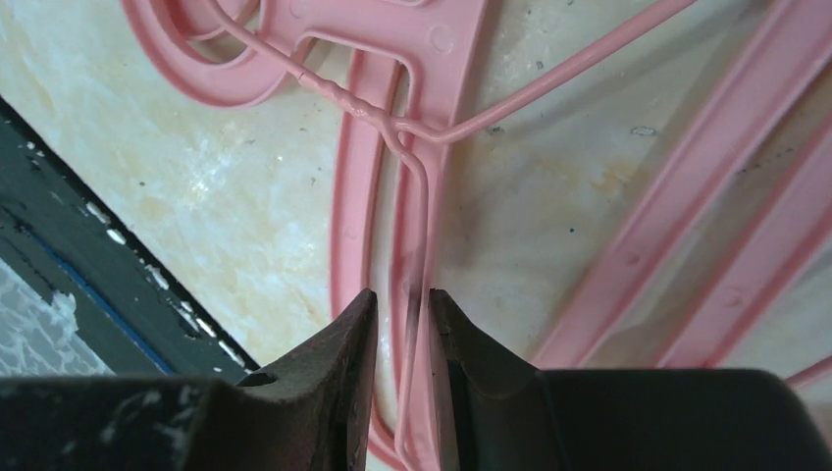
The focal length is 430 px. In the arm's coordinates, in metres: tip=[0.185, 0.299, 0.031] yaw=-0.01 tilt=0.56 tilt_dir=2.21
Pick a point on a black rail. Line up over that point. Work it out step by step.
Black rail: at (89, 246)
Spot straight below the gripper: (421, 274)
Gap right in the image ~ -0.209 m
Gap up in the image ~ -0.027 m (as if seen from straight overhead; perspective puts the point's pixel above the landing spot)
Image right, in the arm's axes = (cos(yaw), sin(yaw)) = (cos(-0.01), sin(-0.01)) = (1.000, -0.010)
Image up, in the arm's axes = (-sin(yaw), cos(yaw)) = (0.010, 1.000)
Move = gap right * image right + gap up * image up = -0.209 * (1.000, -0.010) + (-0.027) * (0.010, 1.000) = (-0.209, -0.025) m
Goal = tip + move = (0.185, 0.299) + (-0.209, -0.025) = (-0.024, 0.274) m
Distance to move = sqrt((-0.209)**2 + (-0.025)**2) = 0.210 m
Lined up already (within 0.02 m)? 0.210 >= 0.02, so no
